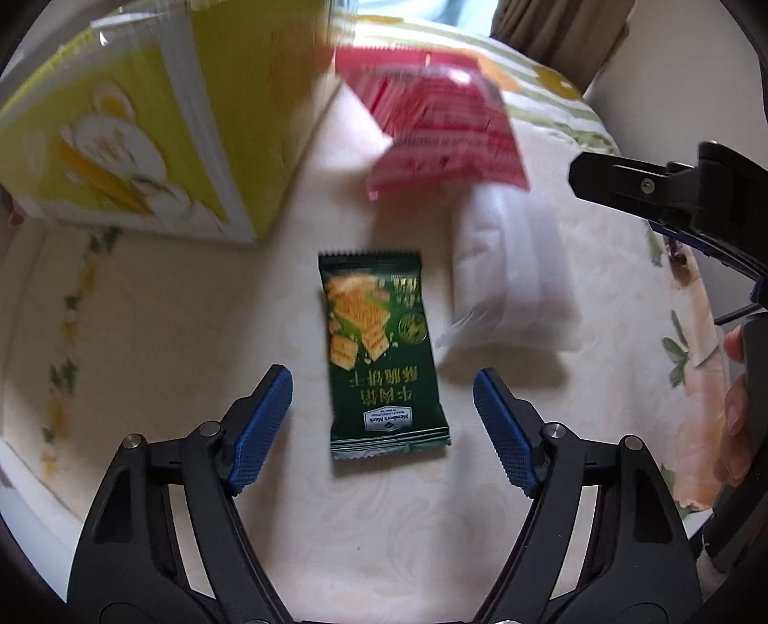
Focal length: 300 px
Input: the dark green cracker packet broader than 3 inches
Reply YES or NO.
Output: NO
Input: what is distance of the dark green cracker packet to the camera
Report lengths in inches.
Output: 4.9 inches
